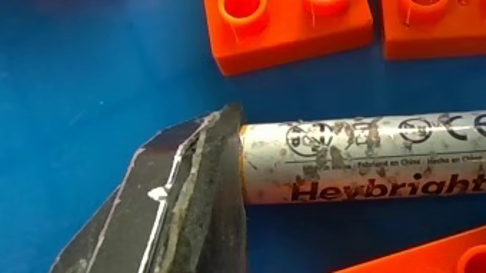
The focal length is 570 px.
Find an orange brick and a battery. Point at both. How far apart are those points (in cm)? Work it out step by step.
Orange brick: pixel (285, 0), depth ≈ 10.8 cm
Battery: pixel (440, 153), depth ≈ 9.2 cm
Offset in the image plane ≈ 3.7 cm
Depth offset = 10.8 − 9.2 = 1.6 cm
Straight-line distance = √(offset in the image plane² + depth offset²) = √(3.7² + 1.6²) = 4.0 cm
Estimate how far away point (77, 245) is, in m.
0.07
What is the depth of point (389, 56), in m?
0.11
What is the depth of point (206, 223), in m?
0.07
